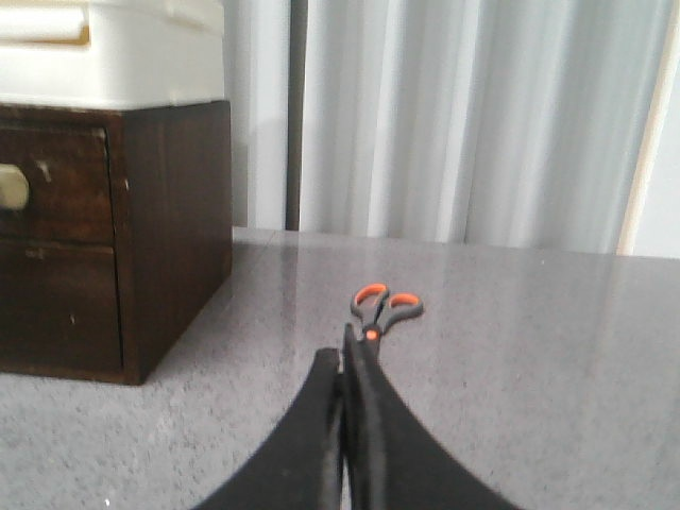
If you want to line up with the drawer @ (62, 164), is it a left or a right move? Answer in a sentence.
To bring the tool in line with the drawer @ (62, 164), nudge it left.
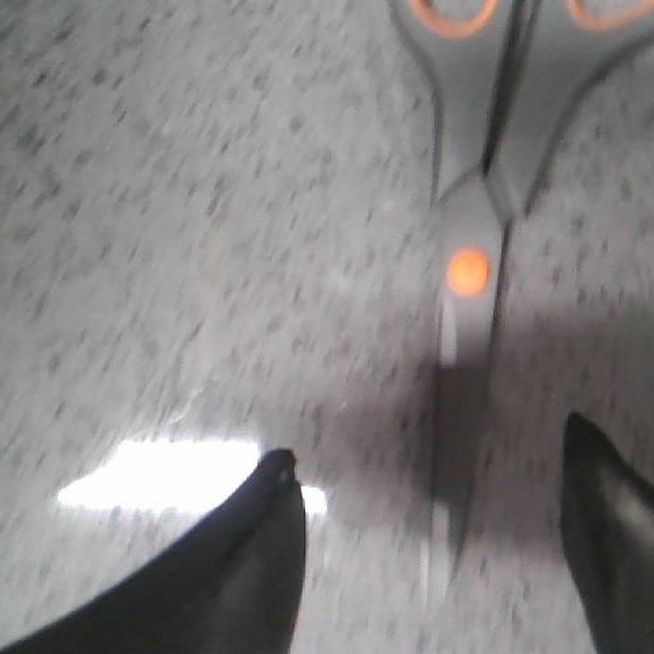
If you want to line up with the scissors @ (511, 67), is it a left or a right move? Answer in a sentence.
To bring the tool in line with the scissors @ (511, 67), nudge it right.
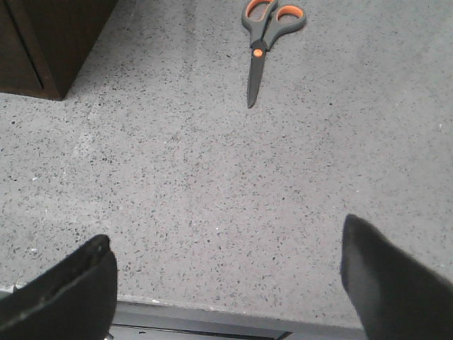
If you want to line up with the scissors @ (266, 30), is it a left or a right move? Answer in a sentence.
To bring the tool in line with the scissors @ (266, 30), nudge it right.
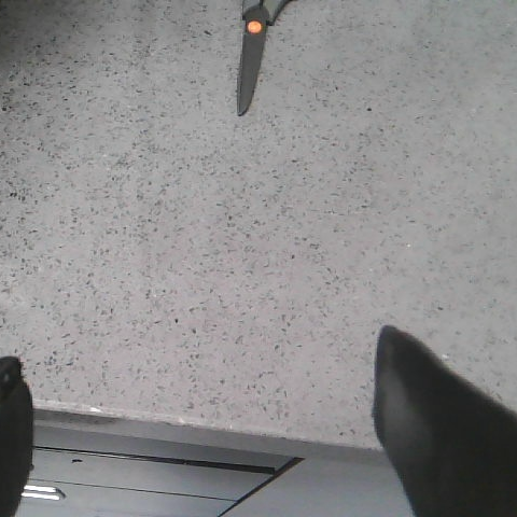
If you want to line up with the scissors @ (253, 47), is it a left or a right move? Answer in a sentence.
To bring the tool in line with the scissors @ (253, 47), nudge it right.
